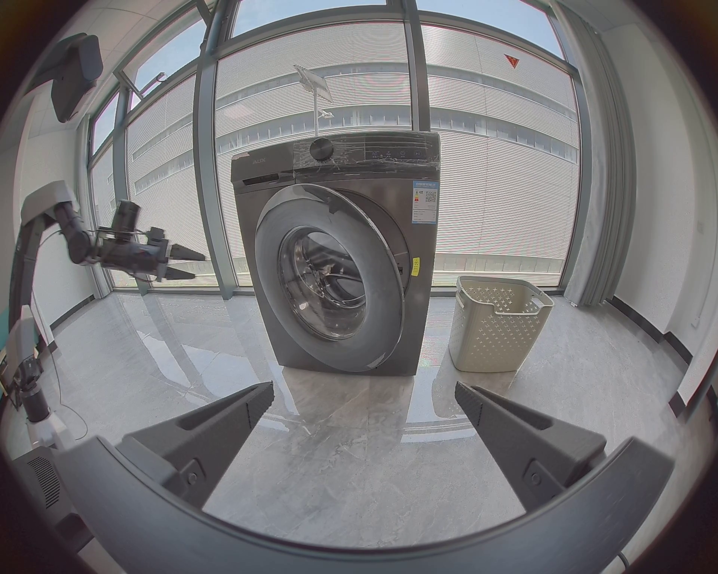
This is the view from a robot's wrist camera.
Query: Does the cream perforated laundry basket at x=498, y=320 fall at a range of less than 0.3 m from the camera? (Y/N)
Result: N
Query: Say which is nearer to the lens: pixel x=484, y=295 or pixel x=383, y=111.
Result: Pixel x=484, y=295
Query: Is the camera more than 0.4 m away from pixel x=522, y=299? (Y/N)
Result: Y
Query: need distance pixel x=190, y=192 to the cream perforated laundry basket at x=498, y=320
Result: Roughly 2.137 m
